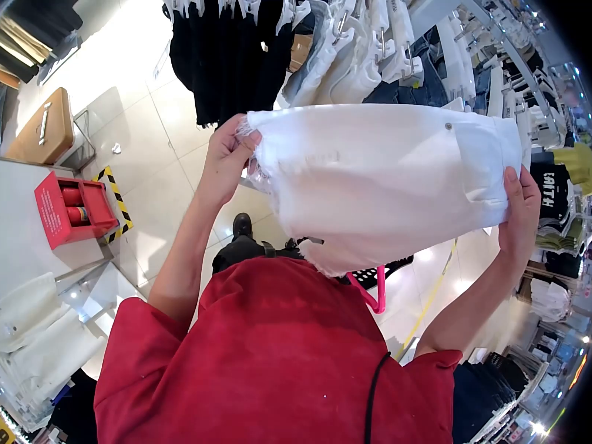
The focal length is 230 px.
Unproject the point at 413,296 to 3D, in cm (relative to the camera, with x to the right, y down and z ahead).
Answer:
(102.5, 61.9, 169.2)

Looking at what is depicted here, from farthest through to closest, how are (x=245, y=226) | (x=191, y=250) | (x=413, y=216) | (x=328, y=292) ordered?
(x=245, y=226) > (x=328, y=292) > (x=191, y=250) > (x=413, y=216)

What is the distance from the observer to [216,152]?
258 mm

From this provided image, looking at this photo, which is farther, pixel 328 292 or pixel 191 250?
pixel 328 292

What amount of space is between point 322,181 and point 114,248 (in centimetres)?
165.7

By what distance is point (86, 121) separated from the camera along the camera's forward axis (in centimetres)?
106.2

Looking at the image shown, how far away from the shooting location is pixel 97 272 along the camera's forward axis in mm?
1154

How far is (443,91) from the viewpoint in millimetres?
242

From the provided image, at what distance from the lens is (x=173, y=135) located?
1.272 metres

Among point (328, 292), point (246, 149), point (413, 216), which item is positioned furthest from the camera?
point (328, 292)

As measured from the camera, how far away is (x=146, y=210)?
126.9 centimetres

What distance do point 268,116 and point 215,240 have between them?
127.0cm

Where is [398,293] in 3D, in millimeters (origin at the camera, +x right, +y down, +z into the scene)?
(837, 564, 1629)

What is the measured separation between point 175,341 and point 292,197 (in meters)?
0.231

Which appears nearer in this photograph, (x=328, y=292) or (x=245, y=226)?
(x=328, y=292)

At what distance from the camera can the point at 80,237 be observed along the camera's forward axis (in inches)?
32.51

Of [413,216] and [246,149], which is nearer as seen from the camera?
[413,216]

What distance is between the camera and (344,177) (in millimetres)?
240

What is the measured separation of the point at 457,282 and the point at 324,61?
256.6 centimetres

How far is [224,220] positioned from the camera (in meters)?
1.341

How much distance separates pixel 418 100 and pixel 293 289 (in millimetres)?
384

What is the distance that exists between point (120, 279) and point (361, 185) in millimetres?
1693

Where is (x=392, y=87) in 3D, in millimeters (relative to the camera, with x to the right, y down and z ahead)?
(207, -272, 377)
